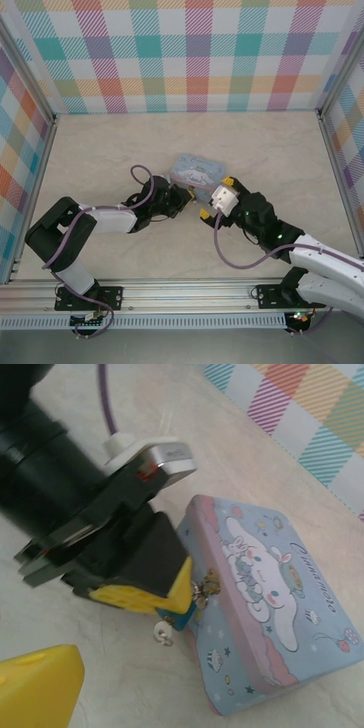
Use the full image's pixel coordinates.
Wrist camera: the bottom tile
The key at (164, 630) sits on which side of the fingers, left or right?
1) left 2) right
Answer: 1)
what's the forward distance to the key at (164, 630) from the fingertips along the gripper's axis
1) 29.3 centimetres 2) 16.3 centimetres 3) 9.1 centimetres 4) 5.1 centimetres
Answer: 3)
